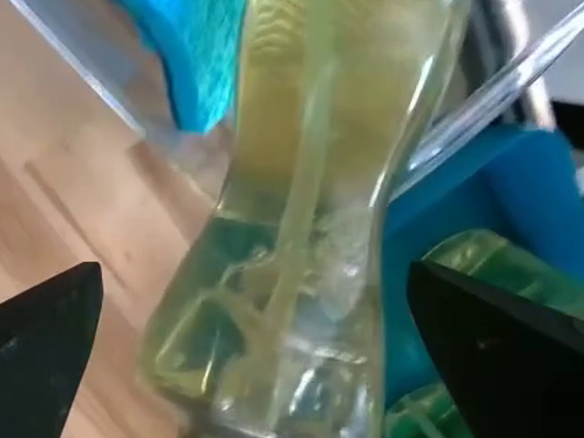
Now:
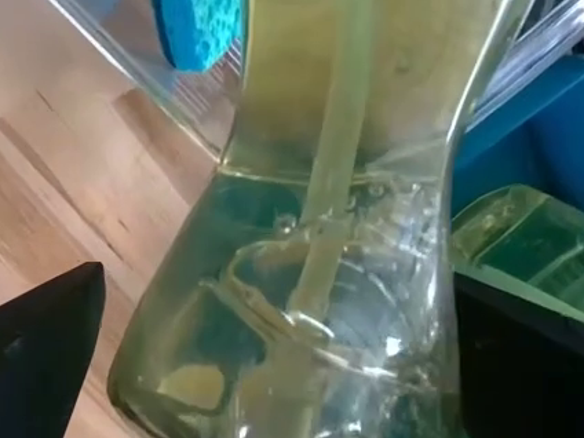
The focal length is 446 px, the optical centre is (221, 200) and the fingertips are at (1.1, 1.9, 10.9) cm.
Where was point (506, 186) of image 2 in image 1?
[470, 233]
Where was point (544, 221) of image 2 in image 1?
[505, 262]
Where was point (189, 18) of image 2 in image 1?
[194, 93]
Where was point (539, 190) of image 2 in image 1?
[498, 235]
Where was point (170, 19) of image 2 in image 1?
[178, 93]
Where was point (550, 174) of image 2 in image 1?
[509, 223]
